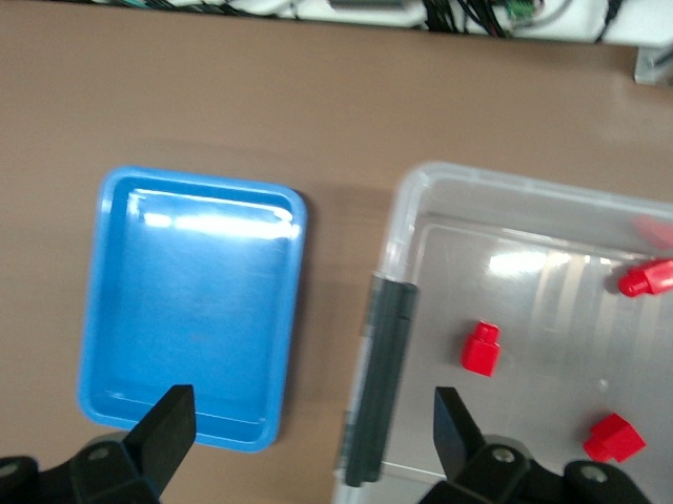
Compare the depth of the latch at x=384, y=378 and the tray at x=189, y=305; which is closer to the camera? The latch is in front.
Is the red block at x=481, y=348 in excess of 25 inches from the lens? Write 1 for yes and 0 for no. 0
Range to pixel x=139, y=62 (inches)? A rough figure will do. I'd say 21 inches.
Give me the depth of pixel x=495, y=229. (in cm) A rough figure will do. Around 49 centimeters.
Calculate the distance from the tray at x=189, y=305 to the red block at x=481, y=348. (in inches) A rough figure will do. They're about 14 inches apart.
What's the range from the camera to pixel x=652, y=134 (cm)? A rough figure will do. About 48 centimeters.
